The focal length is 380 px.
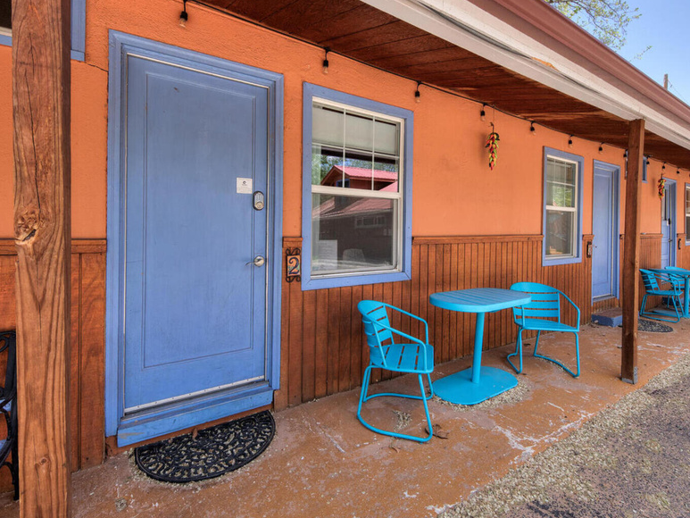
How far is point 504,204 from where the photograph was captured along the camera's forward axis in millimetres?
3890

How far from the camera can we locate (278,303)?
2560mm

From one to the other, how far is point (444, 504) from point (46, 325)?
1694 millimetres

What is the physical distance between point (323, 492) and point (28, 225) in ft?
5.36

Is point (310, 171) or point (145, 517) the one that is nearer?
point (145, 517)

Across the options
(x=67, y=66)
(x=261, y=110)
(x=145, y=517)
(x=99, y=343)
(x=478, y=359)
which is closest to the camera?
(x=67, y=66)

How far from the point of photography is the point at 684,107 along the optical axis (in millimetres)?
3017

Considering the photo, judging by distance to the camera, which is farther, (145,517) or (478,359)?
(478,359)

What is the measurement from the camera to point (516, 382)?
2.96m

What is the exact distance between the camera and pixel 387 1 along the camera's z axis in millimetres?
1491

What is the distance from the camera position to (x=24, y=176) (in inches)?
36.7

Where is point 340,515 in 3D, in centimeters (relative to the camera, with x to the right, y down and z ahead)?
(-1, 112, 170)

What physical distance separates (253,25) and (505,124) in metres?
2.71

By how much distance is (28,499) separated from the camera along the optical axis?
3.15ft

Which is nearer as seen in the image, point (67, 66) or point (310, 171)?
point (67, 66)

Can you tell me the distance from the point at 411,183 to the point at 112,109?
2.10m

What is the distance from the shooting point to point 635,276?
2.98m

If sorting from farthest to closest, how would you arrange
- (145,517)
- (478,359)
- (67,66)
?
1. (478,359)
2. (145,517)
3. (67,66)

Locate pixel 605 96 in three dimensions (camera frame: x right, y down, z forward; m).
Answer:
(1.81, -1.12, 2.42)

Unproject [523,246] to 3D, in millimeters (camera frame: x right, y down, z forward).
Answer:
(2050, -141, 4132)

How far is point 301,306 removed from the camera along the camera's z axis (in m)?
2.65

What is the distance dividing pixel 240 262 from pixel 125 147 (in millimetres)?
885

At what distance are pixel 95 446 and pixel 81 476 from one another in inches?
5.4
